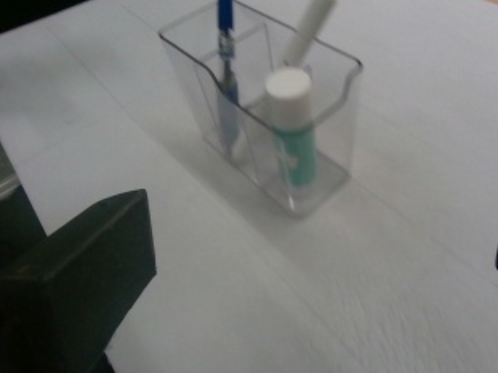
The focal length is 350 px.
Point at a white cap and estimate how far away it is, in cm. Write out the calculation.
Location: (289, 80)
Edges: (268, 98), (309, 98)
Apparent span = 309 - 268 = 41 px
Real span ≈ 2.3 cm
Distance from the camera = focal length * real span / apparent span = 350 * 2.3 / 41 = 19.6 cm
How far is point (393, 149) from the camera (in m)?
0.28
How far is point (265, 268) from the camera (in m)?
0.23
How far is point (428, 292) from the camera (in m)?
0.22
